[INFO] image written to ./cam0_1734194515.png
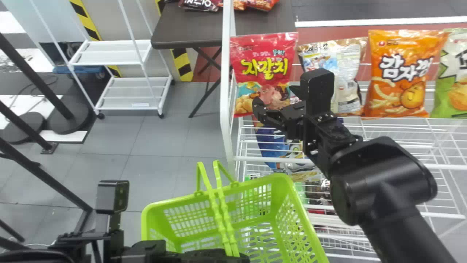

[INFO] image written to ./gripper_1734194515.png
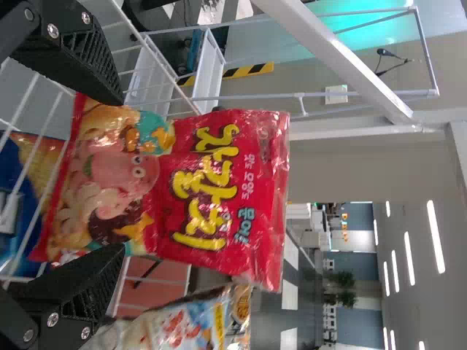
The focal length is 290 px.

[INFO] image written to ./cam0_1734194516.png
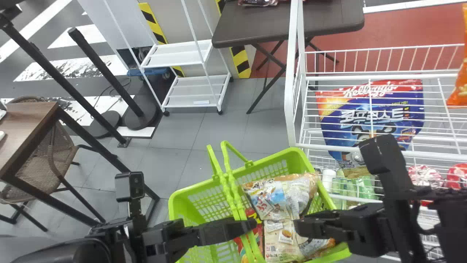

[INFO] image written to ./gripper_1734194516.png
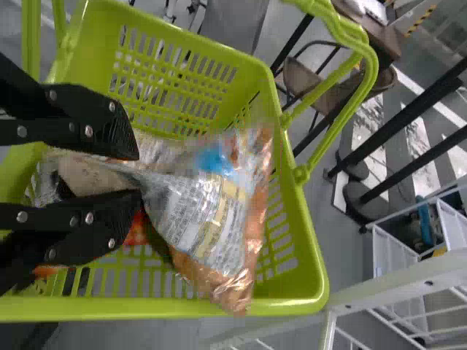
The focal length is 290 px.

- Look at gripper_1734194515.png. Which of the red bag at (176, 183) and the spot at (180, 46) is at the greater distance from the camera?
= spot at (180, 46)
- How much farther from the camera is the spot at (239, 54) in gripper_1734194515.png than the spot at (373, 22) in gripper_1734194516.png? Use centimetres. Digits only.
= 97
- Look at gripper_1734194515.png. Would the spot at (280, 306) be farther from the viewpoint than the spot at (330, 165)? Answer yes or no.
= yes
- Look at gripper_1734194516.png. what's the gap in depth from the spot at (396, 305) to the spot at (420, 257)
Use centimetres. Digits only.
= 31
